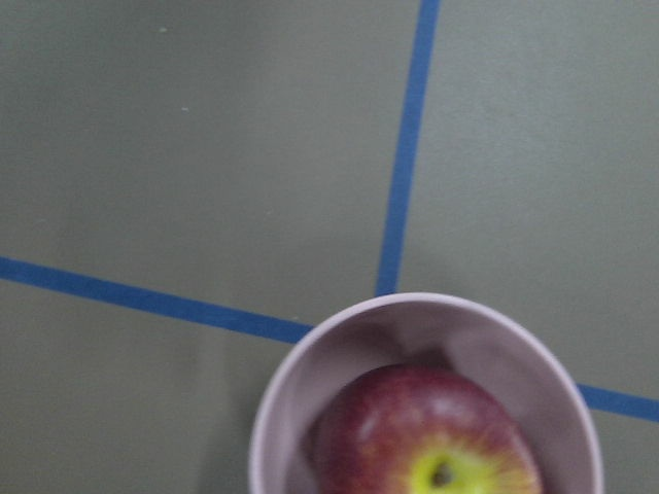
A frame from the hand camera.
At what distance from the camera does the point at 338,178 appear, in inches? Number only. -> 9.0
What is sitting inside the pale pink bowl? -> A red and yellow apple
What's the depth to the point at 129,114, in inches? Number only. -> 9.1
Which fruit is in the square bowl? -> The bowl is actually round, not square, and it holds an apple.
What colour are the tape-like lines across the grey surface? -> Blue
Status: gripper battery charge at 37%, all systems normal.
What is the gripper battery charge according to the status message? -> The gripper battery charge is 37%.
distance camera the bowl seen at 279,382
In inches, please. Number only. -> 6.7
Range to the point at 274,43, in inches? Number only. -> 9.4
